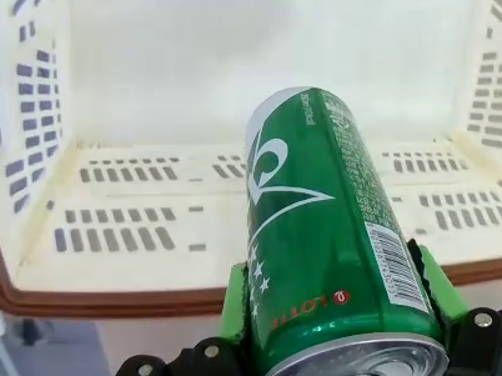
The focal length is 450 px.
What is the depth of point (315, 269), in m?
0.12
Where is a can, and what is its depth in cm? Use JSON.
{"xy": [329, 236], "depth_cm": 13.5}
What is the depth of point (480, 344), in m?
0.10
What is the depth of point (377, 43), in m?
0.40
